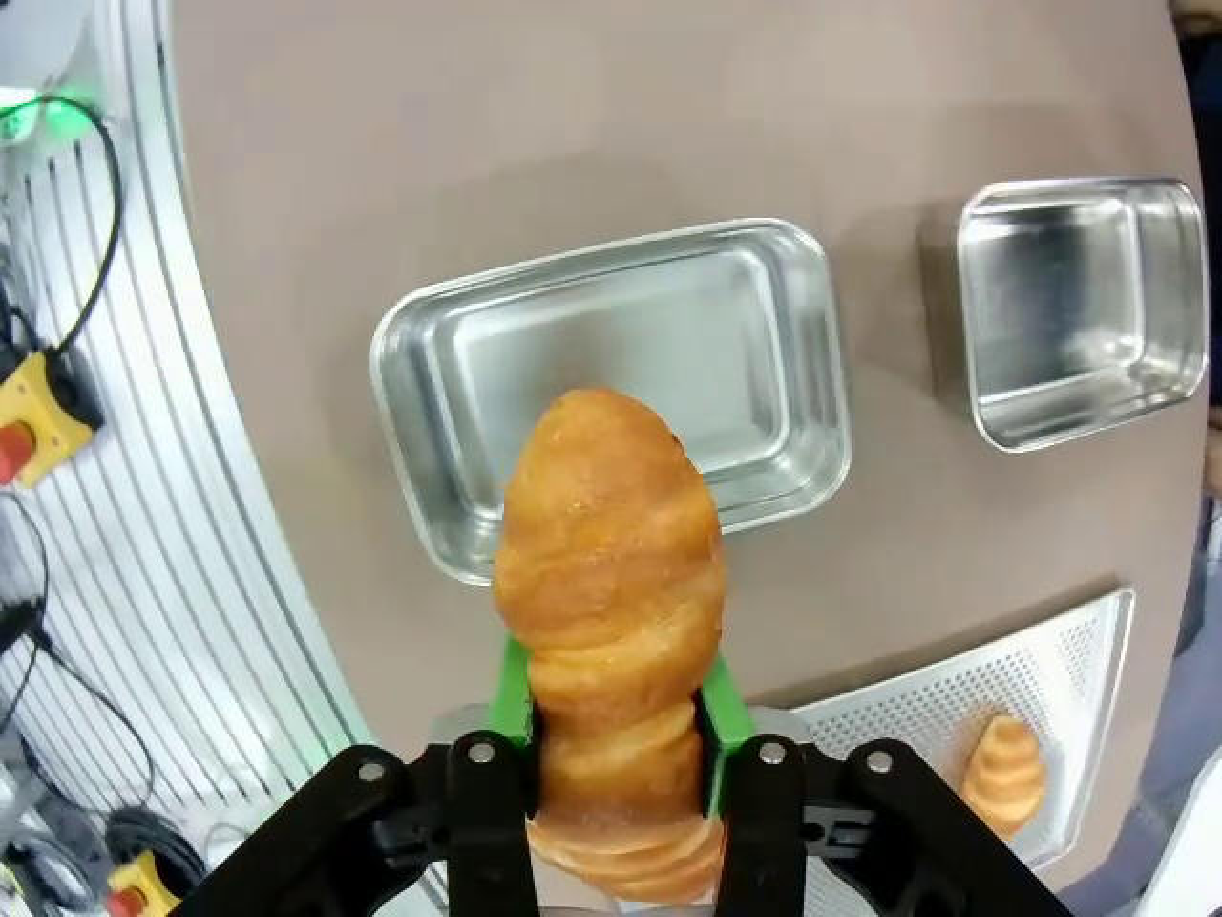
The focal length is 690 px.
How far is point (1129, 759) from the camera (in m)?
0.464
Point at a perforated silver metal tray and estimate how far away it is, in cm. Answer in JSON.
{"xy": [1051, 673], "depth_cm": 41.1}
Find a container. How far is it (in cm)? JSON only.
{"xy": [1066, 300], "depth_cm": 32.7}
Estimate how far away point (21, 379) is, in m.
0.360
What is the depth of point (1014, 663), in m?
0.403
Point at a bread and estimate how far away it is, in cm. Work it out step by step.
Pixel: (608, 572)
Opposite edges: (527, 645), (716, 647)
Apparent size = sqrt((716 - 527)^2 + (647 - 645)^2) = 189 px
Physical size: about 3.3 cm
Distance from the camera = focal length * physical size / apparent size = 690 * 3.3 / 189 = 12.0 cm
